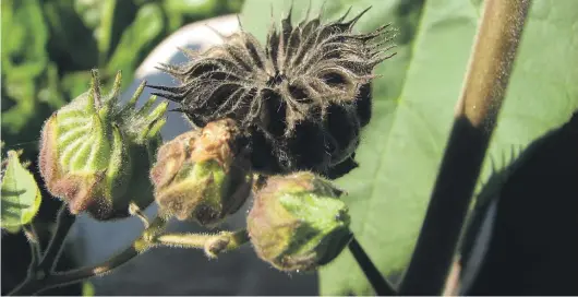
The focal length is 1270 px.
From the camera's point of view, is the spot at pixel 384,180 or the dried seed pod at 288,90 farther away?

the spot at pixel 384,180

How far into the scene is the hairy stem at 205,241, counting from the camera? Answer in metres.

0.140 m

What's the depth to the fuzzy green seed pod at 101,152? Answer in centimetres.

14.0 cm

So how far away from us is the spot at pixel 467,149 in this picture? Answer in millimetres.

152 mm

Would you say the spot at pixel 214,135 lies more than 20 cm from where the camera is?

no

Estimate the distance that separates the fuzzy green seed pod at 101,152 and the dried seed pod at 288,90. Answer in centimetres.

2.2 cm

